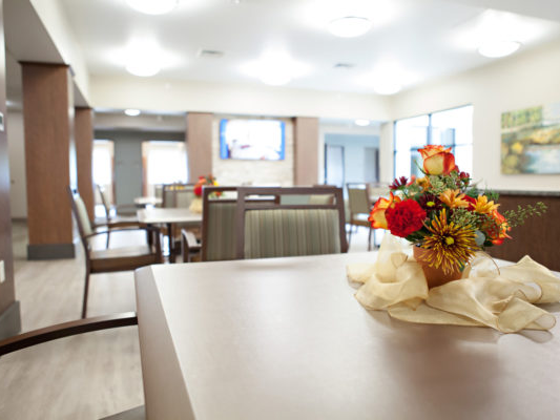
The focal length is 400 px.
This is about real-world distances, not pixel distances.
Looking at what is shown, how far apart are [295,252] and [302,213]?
6.3 inches

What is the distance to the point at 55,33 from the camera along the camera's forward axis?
3.87 metres

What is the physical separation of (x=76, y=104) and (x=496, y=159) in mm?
7139

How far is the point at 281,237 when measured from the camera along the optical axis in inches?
62.0

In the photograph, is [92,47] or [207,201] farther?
[92,47]

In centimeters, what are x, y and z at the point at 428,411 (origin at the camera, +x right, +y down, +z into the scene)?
(16, 22, 44)

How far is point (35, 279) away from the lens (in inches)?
146

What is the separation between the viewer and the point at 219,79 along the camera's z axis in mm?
7571

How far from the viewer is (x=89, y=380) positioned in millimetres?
1843

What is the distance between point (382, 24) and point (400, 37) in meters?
0.56

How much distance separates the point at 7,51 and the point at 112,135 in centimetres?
768

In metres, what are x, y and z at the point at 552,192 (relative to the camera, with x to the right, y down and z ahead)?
(1.52, -0.10, 2.25)

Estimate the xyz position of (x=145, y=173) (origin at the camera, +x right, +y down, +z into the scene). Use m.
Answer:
(-5.01, -1.35, 14.87)

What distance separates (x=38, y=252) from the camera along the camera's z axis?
15.1 ft

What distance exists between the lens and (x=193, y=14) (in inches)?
180

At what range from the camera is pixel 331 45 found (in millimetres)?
5618

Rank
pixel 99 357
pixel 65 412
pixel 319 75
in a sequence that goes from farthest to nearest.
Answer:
pixel 319 75 → pixel 99 357 → pixel 65 412

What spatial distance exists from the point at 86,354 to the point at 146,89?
639 cm

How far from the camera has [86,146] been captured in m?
6.94

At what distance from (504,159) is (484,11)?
2.66 metres

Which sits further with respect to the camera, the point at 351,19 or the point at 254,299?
the point at 351,19

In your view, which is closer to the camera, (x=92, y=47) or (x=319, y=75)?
(x=92, y=47)

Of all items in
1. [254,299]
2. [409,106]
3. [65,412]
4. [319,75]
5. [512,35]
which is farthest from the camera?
[409,106]
